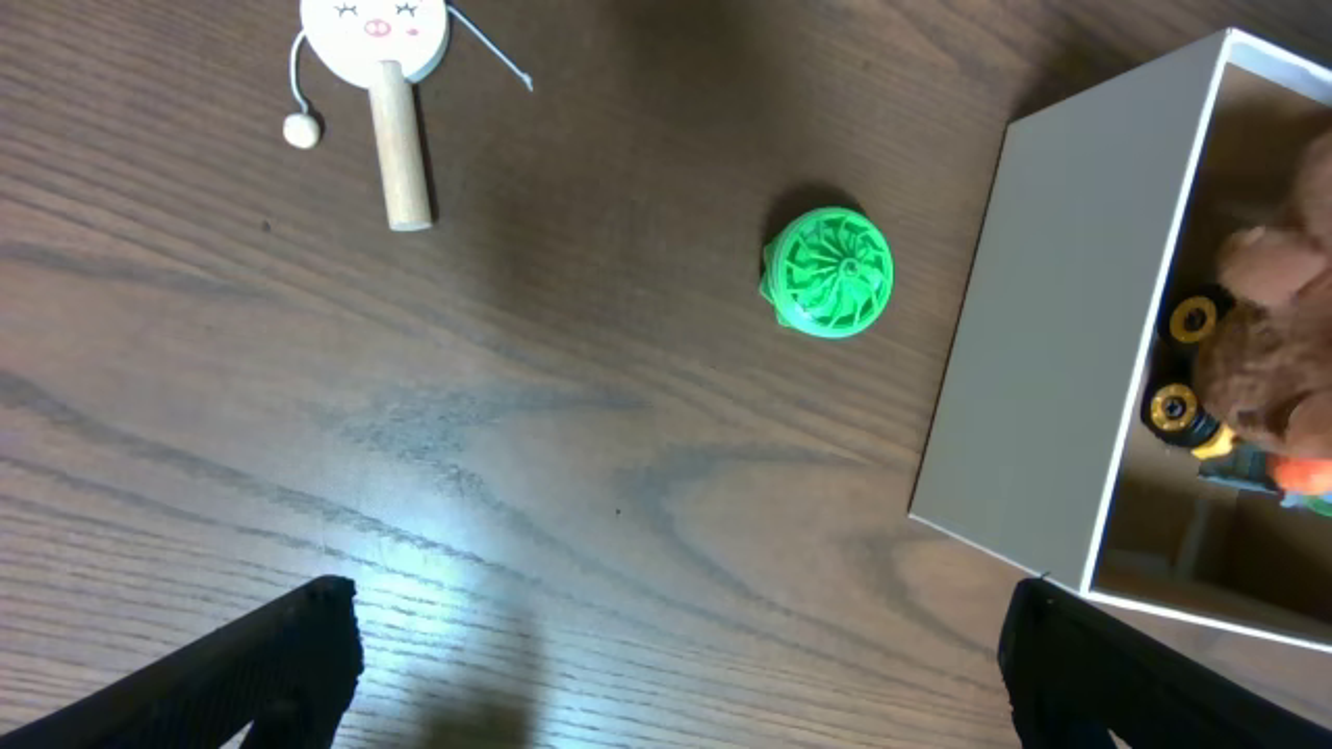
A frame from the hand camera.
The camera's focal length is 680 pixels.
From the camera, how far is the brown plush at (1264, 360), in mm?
~243 mm.

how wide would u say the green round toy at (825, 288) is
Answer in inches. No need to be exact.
~2 in.

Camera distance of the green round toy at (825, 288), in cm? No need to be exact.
~26 cm.

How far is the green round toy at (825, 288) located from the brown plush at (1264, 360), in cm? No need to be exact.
~16 cm.

